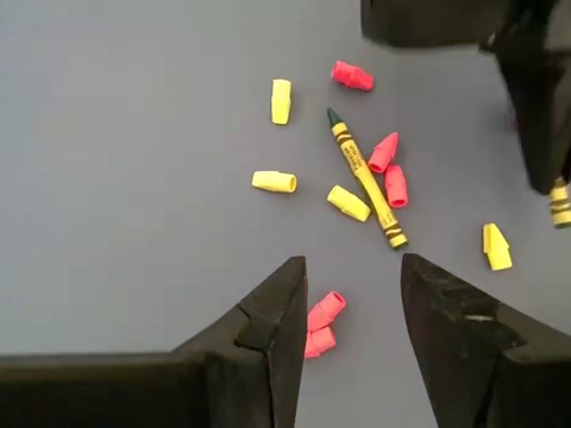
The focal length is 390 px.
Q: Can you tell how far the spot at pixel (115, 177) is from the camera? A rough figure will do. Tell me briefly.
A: The depth of the spot at pixel (115, 177) is 9 inches.
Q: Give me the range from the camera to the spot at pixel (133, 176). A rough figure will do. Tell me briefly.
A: The range from the camera to the spot at pixel (133, 176) is 9 inches.
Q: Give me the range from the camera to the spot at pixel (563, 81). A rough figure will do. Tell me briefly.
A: Seen from the camera, the spot at pixel (563, 81) lies at a depth of 6 inches.
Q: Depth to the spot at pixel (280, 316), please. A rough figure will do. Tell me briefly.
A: From the lens, the spot at pixel (280, 316) is about 3 inches away.
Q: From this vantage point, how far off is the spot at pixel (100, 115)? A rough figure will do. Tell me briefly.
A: Seen from the camera, the spot at pixel (100, 115) lies at a depth of 10 inches.
